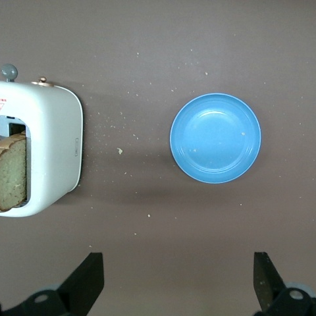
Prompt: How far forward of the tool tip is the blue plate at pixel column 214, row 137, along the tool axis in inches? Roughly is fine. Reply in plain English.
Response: 16 inches from the fingertips.

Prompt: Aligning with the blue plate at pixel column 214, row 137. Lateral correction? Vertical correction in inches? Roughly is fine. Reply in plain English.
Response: Shift 2 inches right and 3 inches up.

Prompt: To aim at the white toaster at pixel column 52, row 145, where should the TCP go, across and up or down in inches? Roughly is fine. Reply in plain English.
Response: Move the gripper 9 inches left and 3 inches up.

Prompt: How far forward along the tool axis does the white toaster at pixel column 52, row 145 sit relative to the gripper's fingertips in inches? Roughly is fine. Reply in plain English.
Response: Around 11 inches to go.

